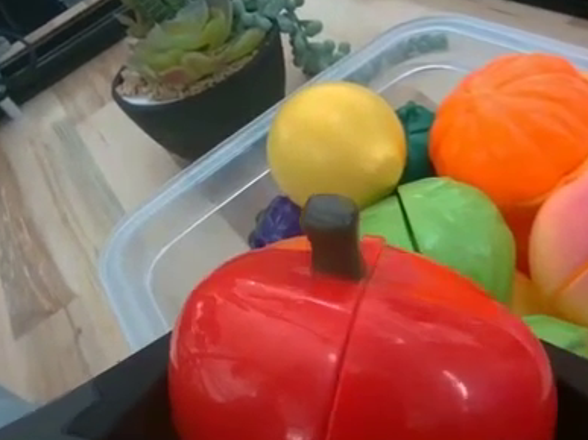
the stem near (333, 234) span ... 1.1 centimeters
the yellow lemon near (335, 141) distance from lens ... 14.8 centimeters
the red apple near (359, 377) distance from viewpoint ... 5.7 centimeters
